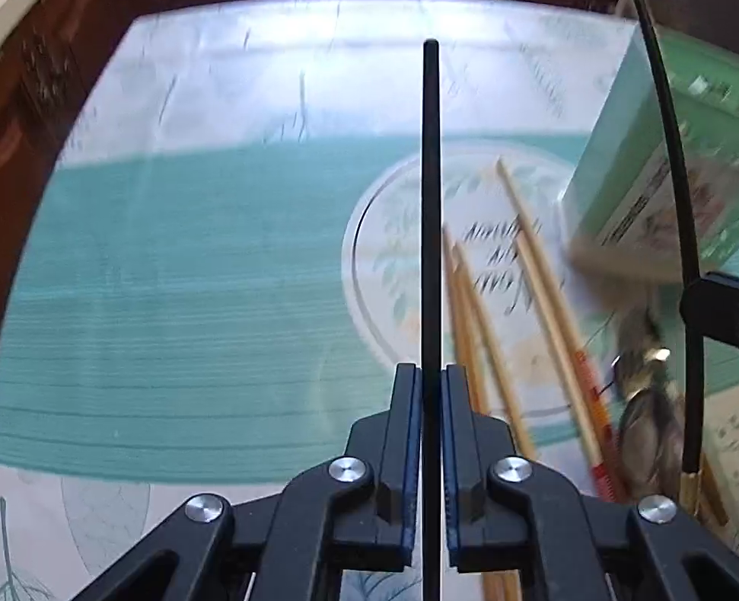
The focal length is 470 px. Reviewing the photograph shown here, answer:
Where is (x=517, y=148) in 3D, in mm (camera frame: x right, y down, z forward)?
(115, -119, 340)

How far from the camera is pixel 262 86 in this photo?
1.208 feet

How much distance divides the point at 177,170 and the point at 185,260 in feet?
0.276

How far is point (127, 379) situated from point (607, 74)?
1.666ft

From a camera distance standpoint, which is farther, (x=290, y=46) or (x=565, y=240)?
(x=290, y=46)

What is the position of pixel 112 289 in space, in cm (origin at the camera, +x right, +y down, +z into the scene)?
(-16.9, -0.3, 27.1)

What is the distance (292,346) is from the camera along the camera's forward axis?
25.8 centimetres

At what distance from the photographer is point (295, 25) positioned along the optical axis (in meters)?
0.420

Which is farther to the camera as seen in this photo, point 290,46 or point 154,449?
point 290,46

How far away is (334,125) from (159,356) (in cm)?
21.5

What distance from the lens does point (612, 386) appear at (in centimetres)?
24.6

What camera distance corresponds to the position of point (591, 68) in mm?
405

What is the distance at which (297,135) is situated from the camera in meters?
0.339

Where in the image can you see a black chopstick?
(430, 196)

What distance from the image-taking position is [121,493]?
215 millimetres

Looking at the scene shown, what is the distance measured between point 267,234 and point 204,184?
0.069 meters

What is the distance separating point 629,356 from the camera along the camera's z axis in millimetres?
248

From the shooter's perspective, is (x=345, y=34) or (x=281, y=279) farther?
(x=345, y=34)
